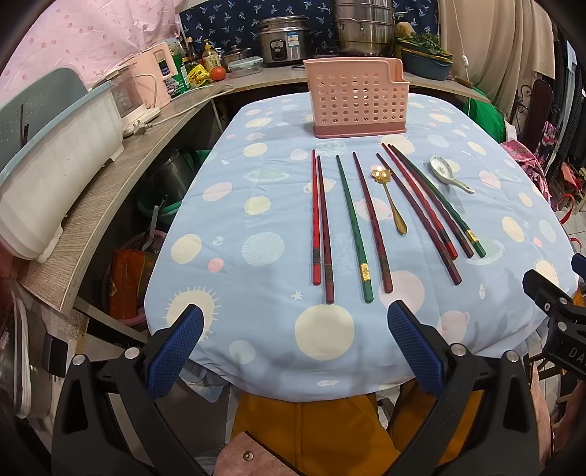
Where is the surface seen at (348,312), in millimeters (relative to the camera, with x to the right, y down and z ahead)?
(49, 68, 192)

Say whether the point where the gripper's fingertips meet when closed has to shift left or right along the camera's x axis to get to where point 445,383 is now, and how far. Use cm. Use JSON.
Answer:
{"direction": "right", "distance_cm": 5.1}

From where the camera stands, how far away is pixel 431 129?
375 mm

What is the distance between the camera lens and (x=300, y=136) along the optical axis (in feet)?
1.310

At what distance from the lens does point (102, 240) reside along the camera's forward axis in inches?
19.57

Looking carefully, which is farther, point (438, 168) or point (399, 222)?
point (438, 168)

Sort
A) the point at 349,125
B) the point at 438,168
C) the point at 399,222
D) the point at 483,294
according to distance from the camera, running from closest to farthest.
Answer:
1. the point at 483,294
2. the point at 399,222
3. the point at 438,168
4. the point at 349,125

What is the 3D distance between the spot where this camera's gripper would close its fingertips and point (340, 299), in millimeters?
86

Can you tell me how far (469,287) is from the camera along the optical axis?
0.178 metres

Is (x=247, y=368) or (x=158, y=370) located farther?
(x=247, y=368)

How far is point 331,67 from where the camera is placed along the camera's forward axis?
0.914ft

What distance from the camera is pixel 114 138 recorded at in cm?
33.9

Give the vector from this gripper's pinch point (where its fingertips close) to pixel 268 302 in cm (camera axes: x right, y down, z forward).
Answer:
(-2.4, 2.8, 7.9)

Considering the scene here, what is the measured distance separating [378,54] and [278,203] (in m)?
0.903

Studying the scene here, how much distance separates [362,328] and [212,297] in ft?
0.498

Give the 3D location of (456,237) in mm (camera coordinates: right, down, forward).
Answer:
(194, -1, 217)

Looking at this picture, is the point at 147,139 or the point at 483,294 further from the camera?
the point at 147,139

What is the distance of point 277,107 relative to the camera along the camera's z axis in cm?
52.9

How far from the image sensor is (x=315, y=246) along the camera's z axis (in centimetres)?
23.8

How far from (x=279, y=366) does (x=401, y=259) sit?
0.159 metres

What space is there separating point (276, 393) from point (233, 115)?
0.950 metres

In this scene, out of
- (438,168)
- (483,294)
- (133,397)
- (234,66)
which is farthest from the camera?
(234,66)

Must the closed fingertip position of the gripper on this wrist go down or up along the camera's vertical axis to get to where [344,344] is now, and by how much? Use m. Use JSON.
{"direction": "down", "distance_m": 0.057}

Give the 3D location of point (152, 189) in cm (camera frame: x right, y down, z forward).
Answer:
(-44.1, -15.0, 59.3)

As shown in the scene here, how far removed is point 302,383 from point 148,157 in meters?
0.422

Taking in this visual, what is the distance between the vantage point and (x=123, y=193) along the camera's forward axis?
0.910ft

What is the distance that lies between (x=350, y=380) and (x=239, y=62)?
106.8 cm
